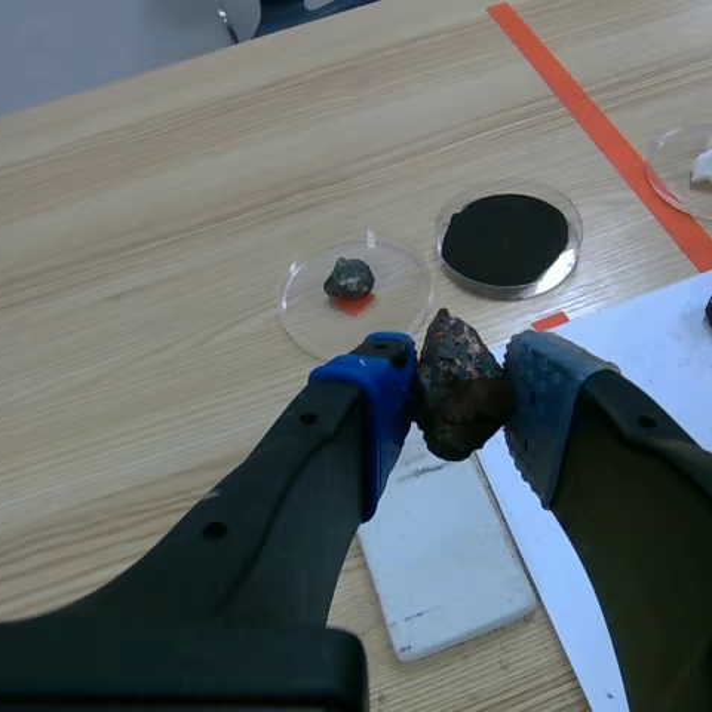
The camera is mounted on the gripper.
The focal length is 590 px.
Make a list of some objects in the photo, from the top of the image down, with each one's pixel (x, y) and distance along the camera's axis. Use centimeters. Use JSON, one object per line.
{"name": "black powder", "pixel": [509, 239], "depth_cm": 35.6}
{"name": "clear petri dish", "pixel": [543, 264], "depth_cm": 34.3}
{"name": "clear petri dish", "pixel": [325, 328], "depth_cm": 34.0}

